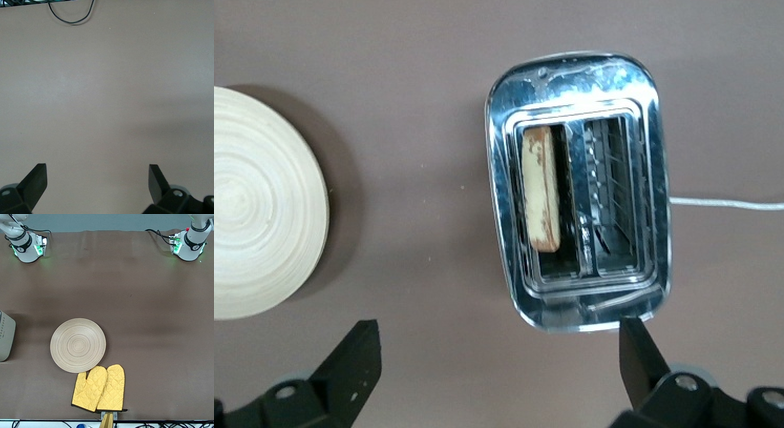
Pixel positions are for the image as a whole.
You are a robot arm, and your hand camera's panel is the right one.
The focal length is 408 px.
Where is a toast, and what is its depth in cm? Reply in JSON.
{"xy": [541, 201], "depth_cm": 33.3}
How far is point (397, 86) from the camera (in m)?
0.522
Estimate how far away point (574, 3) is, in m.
0.501
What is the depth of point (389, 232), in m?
0.550
